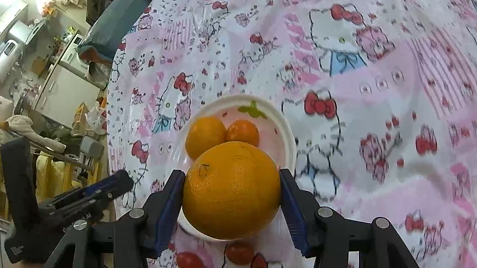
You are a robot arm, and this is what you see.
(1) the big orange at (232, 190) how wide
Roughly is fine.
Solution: About 5 centimeters
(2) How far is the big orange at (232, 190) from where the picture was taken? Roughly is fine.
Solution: About 9 centimeters
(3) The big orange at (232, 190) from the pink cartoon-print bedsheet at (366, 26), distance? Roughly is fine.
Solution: About 27 centimeters
